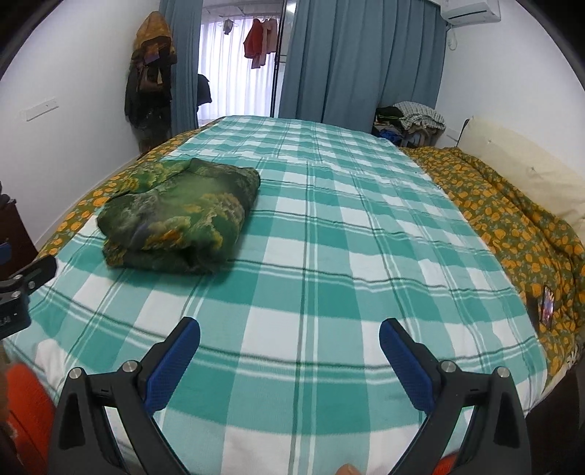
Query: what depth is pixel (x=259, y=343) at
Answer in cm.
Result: Somewhere near 26 centimeters.
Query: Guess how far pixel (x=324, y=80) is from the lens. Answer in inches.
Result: 72 inches from the camera.
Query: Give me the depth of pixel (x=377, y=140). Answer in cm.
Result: 125 centimeters.
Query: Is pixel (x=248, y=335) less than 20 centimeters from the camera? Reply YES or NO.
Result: NO
